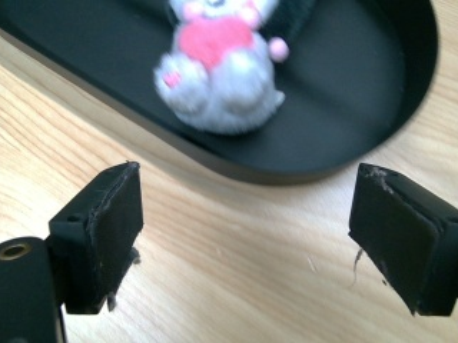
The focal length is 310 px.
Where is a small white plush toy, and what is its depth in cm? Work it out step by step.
Position in the image: (213, 75)
Endpoints: (158, 67), (272, 67)
Size in pixels = 272 - 158 = 114 px
True size ≈ 4.9 cm
Depth = focal length * true size / size in pixels = 310 * 4.9 / 114 = 13.3 cm
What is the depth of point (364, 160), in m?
0.168
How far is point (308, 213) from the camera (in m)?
0.161
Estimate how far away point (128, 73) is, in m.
0.185
